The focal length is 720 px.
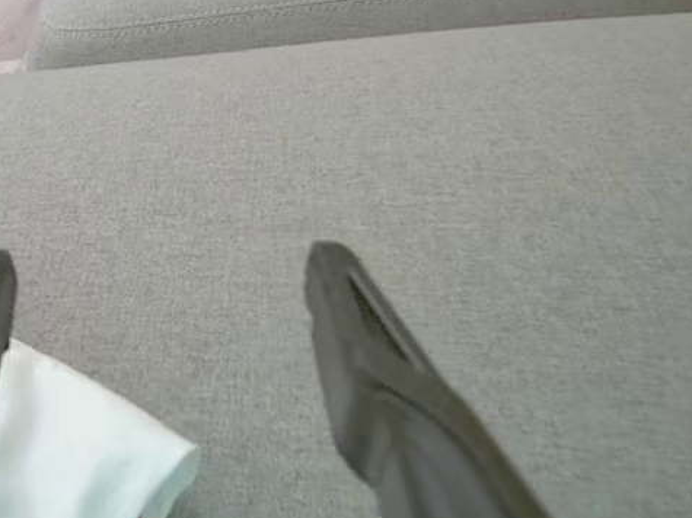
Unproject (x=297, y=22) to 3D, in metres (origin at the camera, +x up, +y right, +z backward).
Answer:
(0.183, -0.036, -0.558)

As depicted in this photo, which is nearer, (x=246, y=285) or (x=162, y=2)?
(x=246, y=285)

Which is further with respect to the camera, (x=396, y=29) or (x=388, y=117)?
(x=396, y=29)

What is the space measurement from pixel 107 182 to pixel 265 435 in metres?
0.151

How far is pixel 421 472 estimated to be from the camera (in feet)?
0.253

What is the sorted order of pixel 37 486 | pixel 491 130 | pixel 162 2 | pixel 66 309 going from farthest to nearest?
pixel 162 2, pixel 491 130, pixel 66 309, pixel 37 486

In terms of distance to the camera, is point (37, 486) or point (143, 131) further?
point (143, 131)

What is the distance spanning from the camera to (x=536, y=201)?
298 millimetres

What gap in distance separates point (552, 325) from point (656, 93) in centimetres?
15.5

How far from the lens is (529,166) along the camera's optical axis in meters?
0.315

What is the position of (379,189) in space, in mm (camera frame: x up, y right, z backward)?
(28, 12, -305)

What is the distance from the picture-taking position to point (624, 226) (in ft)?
0.947

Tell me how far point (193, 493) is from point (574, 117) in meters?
0.233

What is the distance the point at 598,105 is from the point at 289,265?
166mm

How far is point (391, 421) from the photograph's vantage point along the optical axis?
0.272 ft

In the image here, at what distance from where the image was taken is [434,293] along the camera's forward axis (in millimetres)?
264

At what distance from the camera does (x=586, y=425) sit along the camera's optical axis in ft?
0.759

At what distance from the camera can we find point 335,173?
12.33 inches

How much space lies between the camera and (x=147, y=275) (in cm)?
27.0

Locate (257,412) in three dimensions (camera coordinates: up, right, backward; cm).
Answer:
(-4.8, -2.8, -23.0)

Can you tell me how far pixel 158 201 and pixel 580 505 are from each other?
0.187m

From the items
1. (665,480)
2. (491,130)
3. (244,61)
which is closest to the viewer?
(665,480)

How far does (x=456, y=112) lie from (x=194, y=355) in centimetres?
17.5
